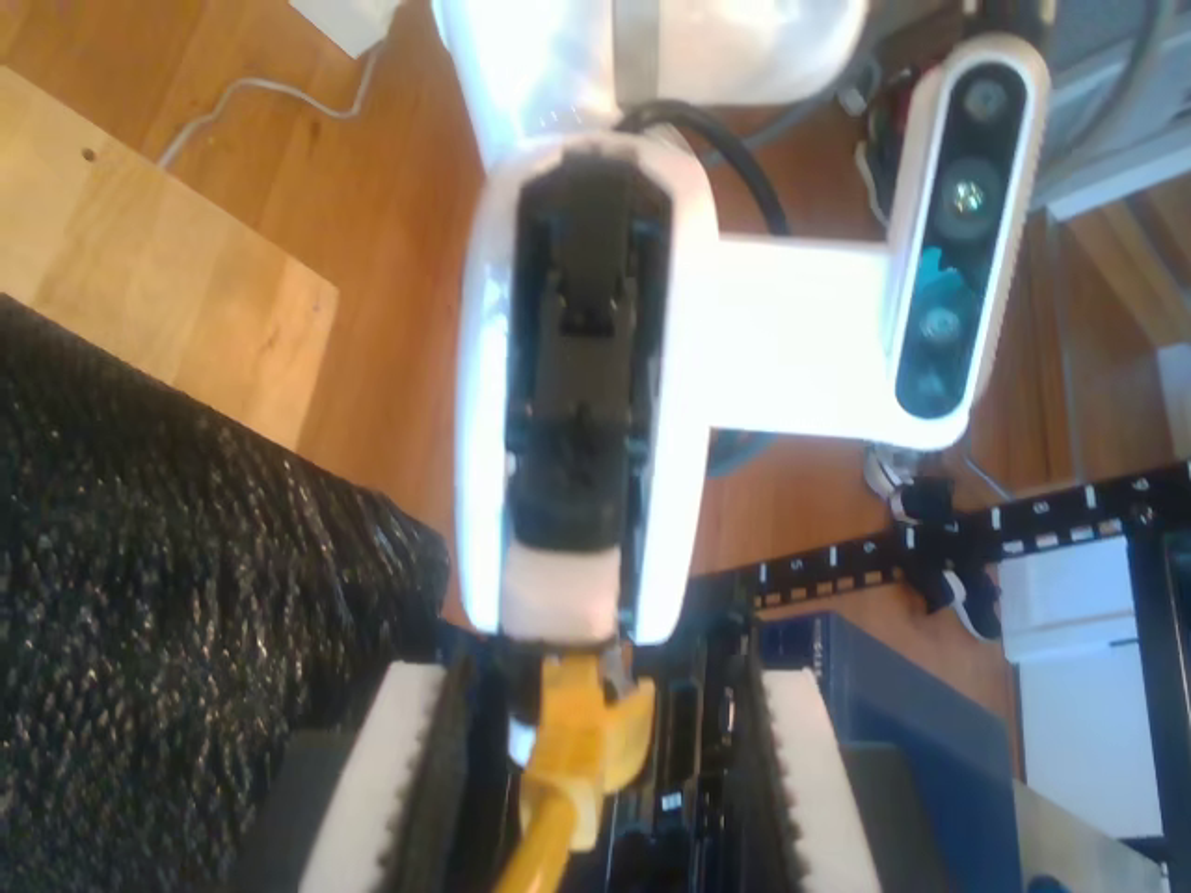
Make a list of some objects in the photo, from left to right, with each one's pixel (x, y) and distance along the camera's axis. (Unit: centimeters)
- light wooden board: [101, 242]; 65.2 cm
- black textured fabric: [183, 592]; 53.9 cm
- dark blue box: [957, 752]; 64.1 cm
- white box: [1070, 601]; 304.7 cm

